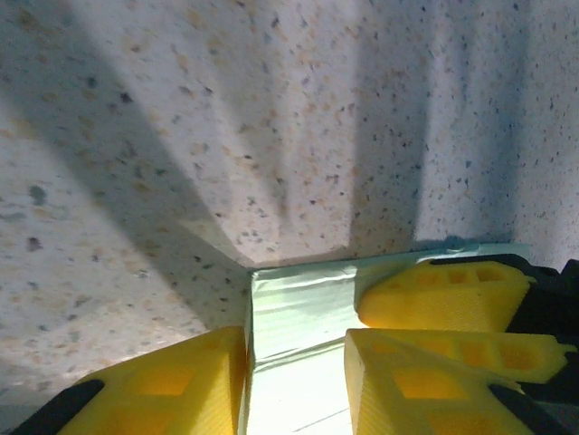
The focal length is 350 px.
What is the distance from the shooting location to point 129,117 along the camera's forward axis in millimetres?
85

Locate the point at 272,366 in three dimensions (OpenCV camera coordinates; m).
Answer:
(-0.006, 0.057, 0.134)

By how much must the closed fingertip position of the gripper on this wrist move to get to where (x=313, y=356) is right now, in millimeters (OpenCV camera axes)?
(9, 24, 53)

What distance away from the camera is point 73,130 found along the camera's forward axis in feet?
0.261

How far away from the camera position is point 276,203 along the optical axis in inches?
4.55

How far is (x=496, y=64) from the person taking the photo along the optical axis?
158 millimetres

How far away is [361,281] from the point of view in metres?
0.149

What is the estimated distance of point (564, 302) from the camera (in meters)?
0.127

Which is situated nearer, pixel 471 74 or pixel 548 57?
pixel 471 74

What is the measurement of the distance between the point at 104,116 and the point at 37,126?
1.4cm

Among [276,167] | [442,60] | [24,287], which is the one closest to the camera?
[24,287]

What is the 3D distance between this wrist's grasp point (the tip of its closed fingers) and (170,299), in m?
0.040

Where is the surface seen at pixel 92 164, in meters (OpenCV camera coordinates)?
(-0.047, -0.013, 0.084)

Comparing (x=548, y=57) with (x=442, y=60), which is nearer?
(x=442, y=60)

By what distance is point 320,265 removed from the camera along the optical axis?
0.134 m

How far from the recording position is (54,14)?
72mm

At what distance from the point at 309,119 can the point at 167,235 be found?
2.22 inches

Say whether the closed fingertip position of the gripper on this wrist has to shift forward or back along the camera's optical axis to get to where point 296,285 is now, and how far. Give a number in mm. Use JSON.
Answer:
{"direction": "forward", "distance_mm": 37}

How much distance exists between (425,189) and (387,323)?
0.199 ft

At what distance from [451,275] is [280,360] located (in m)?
0.079

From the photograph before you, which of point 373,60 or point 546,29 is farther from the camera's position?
point 546,29

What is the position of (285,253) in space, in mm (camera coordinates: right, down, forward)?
(-1, 13, 124)

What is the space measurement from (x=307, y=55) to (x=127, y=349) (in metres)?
0.102

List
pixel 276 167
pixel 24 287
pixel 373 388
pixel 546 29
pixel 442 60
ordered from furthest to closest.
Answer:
pixel 546 29
pixel 442 60
pixel 276 167
pixel 24 287
pixel 373 388

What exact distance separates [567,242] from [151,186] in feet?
1.040

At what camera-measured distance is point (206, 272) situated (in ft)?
0.358

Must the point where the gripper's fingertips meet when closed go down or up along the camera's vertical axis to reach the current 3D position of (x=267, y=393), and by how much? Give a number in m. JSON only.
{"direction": "down", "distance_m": 0.035}
